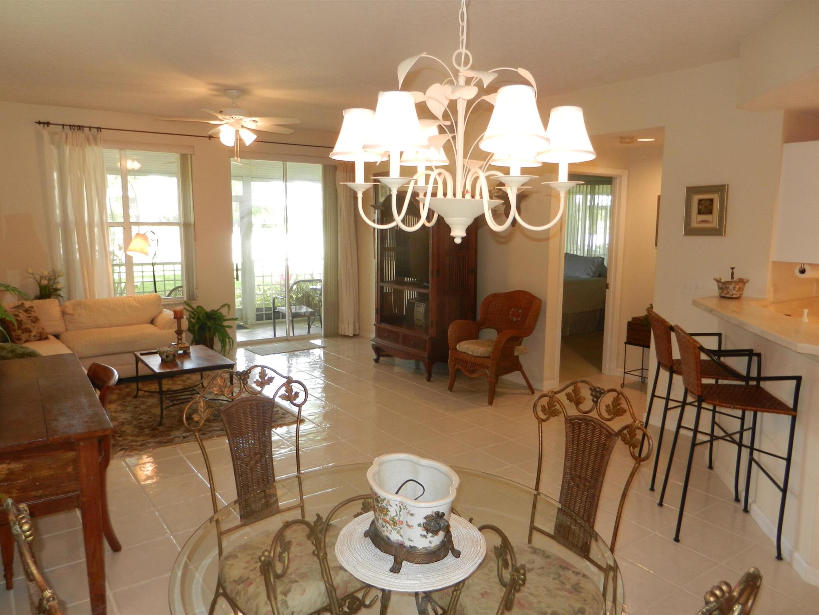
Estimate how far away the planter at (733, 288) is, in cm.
396.3
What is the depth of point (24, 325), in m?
5.19
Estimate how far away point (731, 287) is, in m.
3.89
